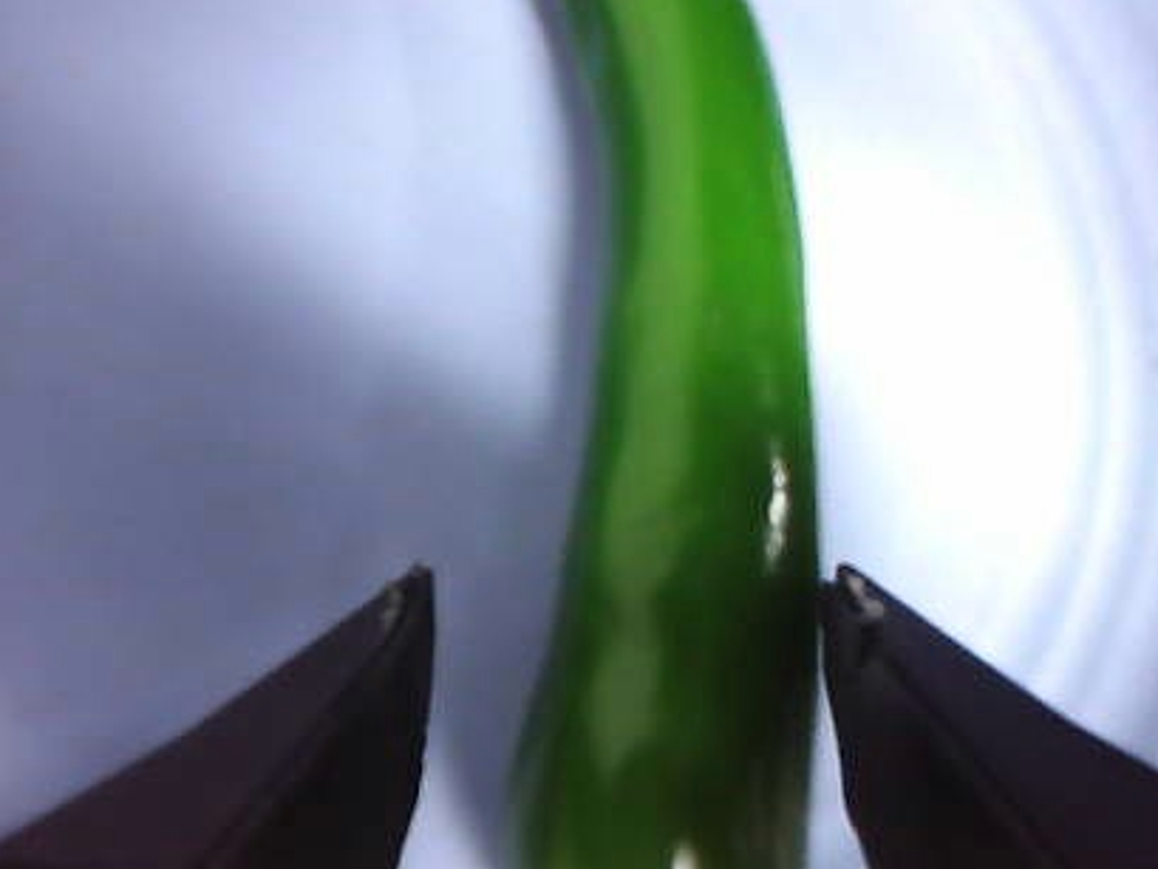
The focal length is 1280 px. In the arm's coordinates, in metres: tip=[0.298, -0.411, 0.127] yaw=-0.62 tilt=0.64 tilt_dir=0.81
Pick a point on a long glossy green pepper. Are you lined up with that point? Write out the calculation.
Long glossy green pepper: at (686, 462)
Going straight down, the gripper lands at: (611, 629)
Error right in the image ≈ 0.010 m
Error up in the image ≈ 0.021 m
Image right, in the arm's axes = (cos(yaw), sin(yaw)) = (cos(-0.62), sin(-0.62)) = (0.814, -0.581)
Image up, in the arm's axes = (-sin(yaw), cos(yaw)) = (0.581, 0.814)
Move = error right × image right + error up × image up = 0.010 × (0.814, -0.581) + 0.021 × (0.581, 0.814) = (0.020, 0.011) m
Goal = tip + move = (0.298, -0.411) + (0.020, 0.011) = (0.318, -0.400) m
Distance to move = √(0.020² + 0.011²) = 0.023 m
Lined up (within 0.02 m)? 0.023 ≥ 0.02, so no
